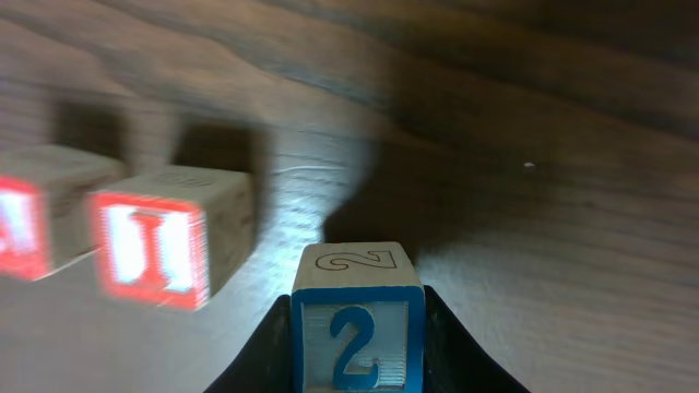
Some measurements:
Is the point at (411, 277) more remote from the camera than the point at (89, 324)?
no
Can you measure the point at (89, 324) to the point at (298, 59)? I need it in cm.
13.4
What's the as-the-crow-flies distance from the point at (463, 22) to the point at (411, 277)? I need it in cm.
6.4
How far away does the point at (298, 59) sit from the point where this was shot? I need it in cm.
9.8
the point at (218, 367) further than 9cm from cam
yes
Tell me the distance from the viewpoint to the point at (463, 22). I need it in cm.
8.8
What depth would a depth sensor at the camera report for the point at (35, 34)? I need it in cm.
10.9
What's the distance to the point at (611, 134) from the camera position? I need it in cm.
9.0
